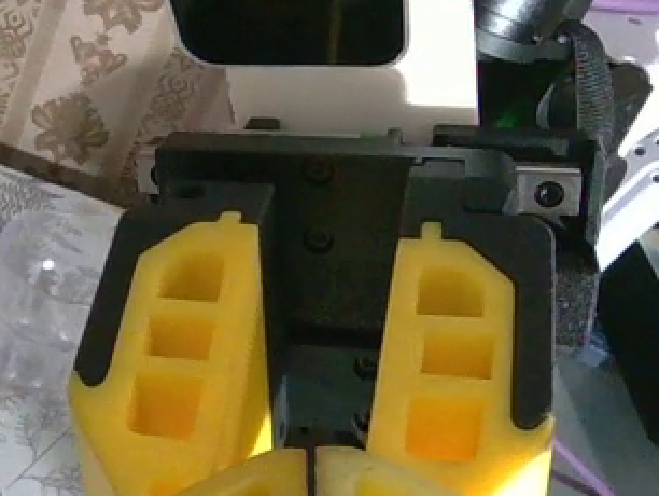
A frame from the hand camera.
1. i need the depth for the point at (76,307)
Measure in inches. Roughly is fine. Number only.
20
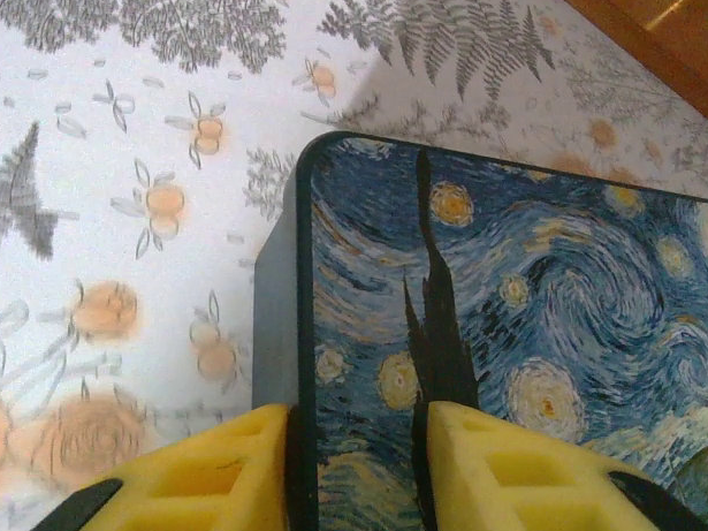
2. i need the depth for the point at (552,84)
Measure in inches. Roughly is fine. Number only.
11
